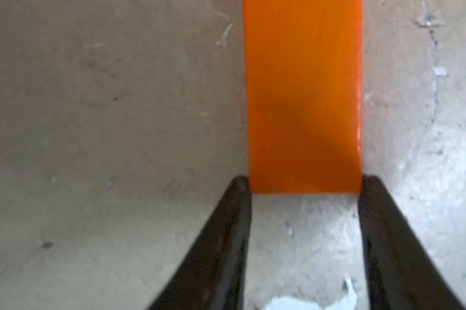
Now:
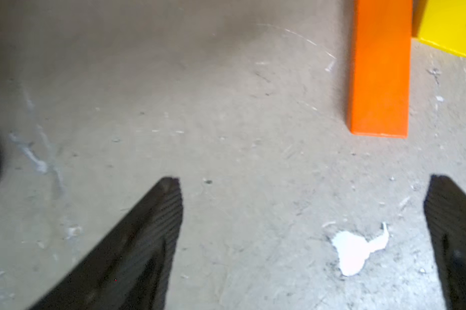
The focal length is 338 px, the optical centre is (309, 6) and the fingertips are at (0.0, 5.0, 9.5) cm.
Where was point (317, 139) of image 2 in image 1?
[218, 164]
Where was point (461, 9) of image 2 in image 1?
out of view
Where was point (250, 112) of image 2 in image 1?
[92, 132]
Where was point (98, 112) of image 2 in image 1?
out of view
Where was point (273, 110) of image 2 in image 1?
[131, 125]
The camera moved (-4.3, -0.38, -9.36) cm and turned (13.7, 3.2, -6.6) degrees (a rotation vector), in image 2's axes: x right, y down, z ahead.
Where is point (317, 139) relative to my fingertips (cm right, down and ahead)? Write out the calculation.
Same point in image 1: (218, 164)
Lens distortion: small
Without the rotation = (218, 164) rotated by (-13.7, -3.2, 6.6) degrees = (155, 266)
Parallax in x = 155 − 317 = -162 px
Pixels from centre = 155 − 309 = -154 px
Depth = (focal length × move right − pixels from centre × move ahead) / parallax = (338 × (-4.3) − (-154) × (-9.36)) / (-162) = (-1453.4 − 1441.44) / (-162) = -2894.84 / (-162) = 17.9 cm
Right of the camera ≈ 0.4 cm
Down from the camera ≈ 6.6 cm
From the fingertips = (right, down, depth) − fingertips = (0.4, 6.6, 17.9) − (0.0, 5.0, 9.5) = (0.4, 1.6, 8.4) cm
Between the fingers? no
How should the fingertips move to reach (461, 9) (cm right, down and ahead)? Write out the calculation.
Same point in image 1: out of view, so can't triangulate
Depth ≈ 17.5 cm
Right of the camera = (x − centre x) × depth / focal length = (461 − 309) × 17.5 / 338 = 7.9 cm
Down from the camera = (y − centre y) × depth / focal length = (9 − 6) × 17.5 / 338 = 0.2 cm
From the fingertips = (right, down, depth) − fingertips = (7.9, 0.2, 17.5) − (0.0, 5.0, 9.5) = (7.9, -4.8, 8.0) cm
Between the fingers? no
